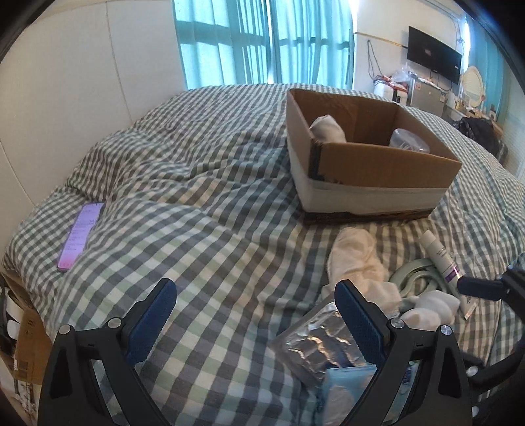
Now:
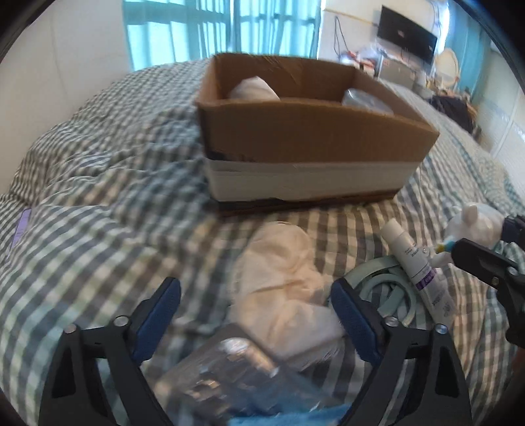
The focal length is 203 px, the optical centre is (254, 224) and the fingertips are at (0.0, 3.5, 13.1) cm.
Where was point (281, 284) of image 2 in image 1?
[362, 267]
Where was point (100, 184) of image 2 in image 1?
[193, 189]
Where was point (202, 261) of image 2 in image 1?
[299, 255]
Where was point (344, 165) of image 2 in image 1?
[396, 190]
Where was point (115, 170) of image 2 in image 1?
[205, 179]
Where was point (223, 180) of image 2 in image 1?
[318, 196]
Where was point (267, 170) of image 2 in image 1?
[347, 191]
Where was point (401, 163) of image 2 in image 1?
[434, 189]
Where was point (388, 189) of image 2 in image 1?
[424, 209]
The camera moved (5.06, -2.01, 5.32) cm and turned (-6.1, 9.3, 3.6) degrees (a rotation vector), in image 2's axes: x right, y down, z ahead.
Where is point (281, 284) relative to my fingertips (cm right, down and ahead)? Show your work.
Match in image 1: (362, 267)
Lens distortion: too large to triangulate
Depth by eye ≈ 10.9 cm
Right of the camera = (x - centre x) · depth / focal length = (281 - 254) · 10.9 / 203 = 1.4 cm
Down from the camera = (y - centre y) · depth / focal length = (284 - 224) · 10.9 / 203 = 3.2 cm
Offset = (right, down, depth) - fingertips = (1.4, 3.2, 10.9) - (0.0, 3.5, 13.1) = (1.4, -0.3, -2.2) cm
Between the fingers? yes
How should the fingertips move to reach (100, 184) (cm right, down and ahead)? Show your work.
Match in image 1: (193, 189)
Lens distortion: too large to triangulate
Depth by eye ≈ 17.5 cm
Right of the camera ≈ -17.4 cm
Down from the camera ≈ -4.5 cm
Offset = (right, down, depth) - fingertips = (-17.4, -4.5, 17.5) - (0.0, 3.5, 13.1) = (-17.4, -8.0, 4.4) cm
Between the fingers? no
